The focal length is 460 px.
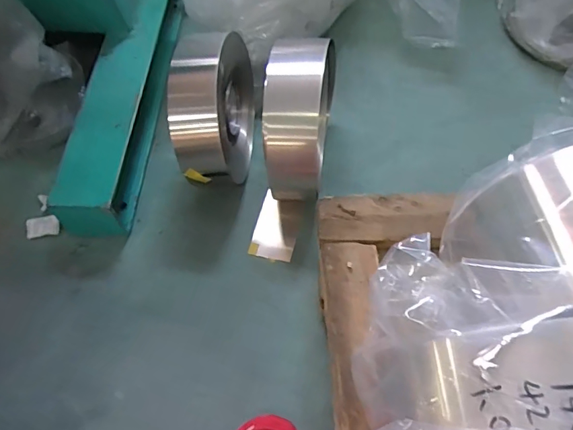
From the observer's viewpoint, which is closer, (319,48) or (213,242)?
(319,48)

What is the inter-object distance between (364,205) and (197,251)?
30.1 cm

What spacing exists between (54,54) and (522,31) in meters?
0.933

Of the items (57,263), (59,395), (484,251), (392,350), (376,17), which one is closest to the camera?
(392,350)

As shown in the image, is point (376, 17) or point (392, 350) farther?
point (376, 17)

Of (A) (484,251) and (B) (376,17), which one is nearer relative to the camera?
(A) (484,251)

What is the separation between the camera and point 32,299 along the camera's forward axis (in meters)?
0.721

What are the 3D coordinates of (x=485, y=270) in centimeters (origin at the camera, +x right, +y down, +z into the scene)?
(18.1, 5.0, 41.9)

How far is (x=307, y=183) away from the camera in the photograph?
0.694 meters

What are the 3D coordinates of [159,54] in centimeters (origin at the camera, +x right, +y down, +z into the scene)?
(-25.0, -31.8, 91.0)

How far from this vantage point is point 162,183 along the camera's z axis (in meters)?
0.835

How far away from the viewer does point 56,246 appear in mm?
757

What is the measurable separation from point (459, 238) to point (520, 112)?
54.8 cm

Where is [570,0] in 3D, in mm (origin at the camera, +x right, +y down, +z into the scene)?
(561, -424, 910)

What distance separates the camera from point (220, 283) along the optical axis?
725 mm

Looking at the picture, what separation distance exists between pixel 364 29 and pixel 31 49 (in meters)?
0.681

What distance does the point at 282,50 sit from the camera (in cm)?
69.0

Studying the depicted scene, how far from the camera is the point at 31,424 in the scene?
2.076 ft

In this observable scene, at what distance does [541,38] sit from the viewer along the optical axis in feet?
3.172

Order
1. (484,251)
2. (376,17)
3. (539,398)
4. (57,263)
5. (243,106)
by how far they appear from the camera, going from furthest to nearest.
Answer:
(376,17)
(243,106)
(57,263)
(484,251)
(539,398)

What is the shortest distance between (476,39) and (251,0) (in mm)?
524

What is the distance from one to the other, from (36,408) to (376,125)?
75.3cm

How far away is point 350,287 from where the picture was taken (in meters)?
0.545
